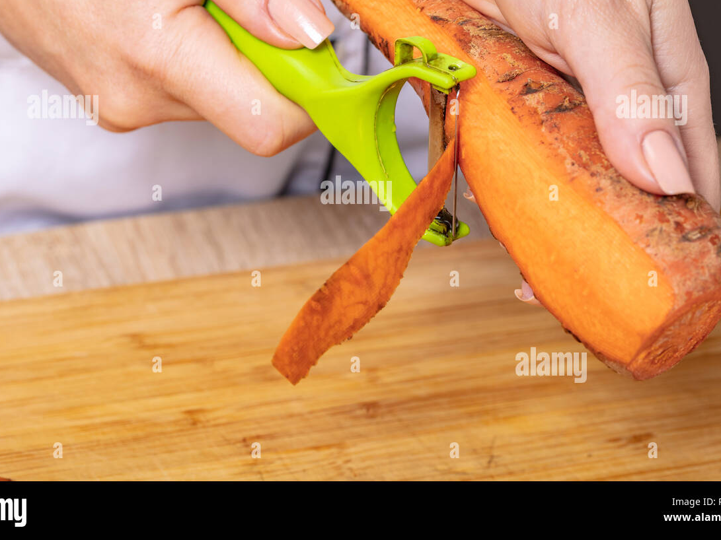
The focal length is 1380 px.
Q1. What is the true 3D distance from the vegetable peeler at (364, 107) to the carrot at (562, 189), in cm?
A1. My estimate is 7.3 cm.

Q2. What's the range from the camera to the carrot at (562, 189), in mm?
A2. 398 mm, roughly.

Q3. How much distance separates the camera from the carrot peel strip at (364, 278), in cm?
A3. I'd estimate 40.5 cm.

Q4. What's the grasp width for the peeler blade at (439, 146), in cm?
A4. Just about 0.9 cm.

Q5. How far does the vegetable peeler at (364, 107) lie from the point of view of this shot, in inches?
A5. Estimated at 17.1 in.

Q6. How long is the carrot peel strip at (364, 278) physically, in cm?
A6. It's 8.5 cm long.

